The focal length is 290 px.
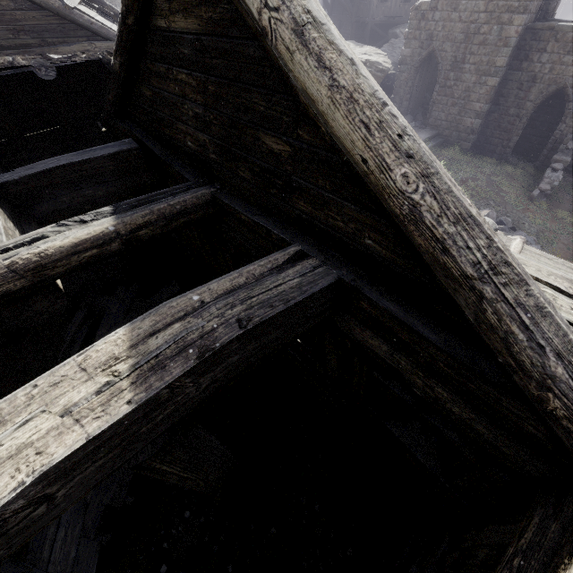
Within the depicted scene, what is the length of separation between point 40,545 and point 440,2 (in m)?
25.9

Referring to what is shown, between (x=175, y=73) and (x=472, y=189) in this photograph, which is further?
(x=472, y=189)

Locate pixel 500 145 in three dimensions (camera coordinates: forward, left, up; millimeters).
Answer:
(17703, -13250, 8713)

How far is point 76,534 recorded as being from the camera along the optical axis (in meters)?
5.10

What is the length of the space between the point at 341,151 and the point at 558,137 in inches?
842

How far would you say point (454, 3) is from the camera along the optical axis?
15.2 meters

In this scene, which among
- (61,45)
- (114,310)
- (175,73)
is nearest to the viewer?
(175,73)

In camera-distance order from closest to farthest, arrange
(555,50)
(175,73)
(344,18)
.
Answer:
(175,73) < (555,50) < (344,18)

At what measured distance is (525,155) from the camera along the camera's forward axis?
771 inches

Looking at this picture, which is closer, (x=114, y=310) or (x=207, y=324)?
(x=207, y=324)

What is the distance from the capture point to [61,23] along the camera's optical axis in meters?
8.46

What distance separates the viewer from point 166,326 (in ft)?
6.61

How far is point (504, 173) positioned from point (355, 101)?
762 inches

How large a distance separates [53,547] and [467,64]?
2476cm

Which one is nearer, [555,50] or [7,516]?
[7,516]

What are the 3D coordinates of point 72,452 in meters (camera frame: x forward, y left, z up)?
(1.51, 1.13, -0.88)

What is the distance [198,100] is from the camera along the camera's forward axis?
10.6 feet

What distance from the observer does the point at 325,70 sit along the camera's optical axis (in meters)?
1.77

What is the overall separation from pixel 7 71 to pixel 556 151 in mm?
23029

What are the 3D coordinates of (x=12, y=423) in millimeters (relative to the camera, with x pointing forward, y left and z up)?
(1626, 1557, -780)

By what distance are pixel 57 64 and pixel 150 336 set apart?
4725 mm

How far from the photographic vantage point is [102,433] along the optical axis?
1.58m

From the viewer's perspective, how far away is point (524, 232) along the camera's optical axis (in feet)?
42.7
